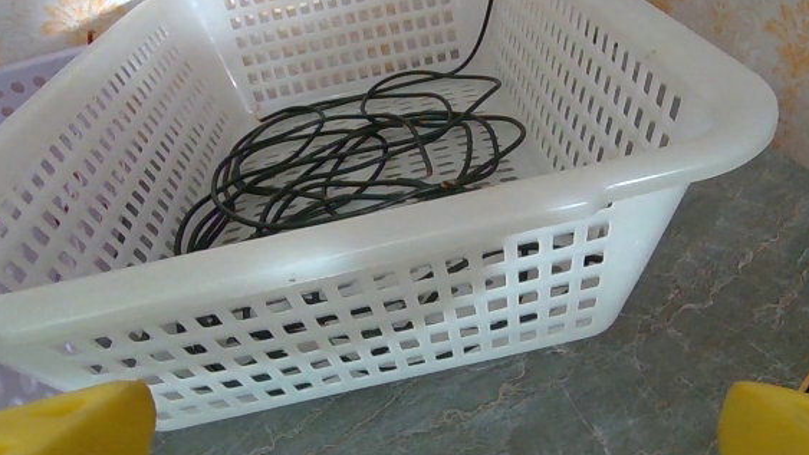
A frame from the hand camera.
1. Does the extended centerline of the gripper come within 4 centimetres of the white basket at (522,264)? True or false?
True
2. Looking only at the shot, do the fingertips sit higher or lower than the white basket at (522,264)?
Lower
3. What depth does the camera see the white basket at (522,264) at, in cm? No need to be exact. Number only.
16
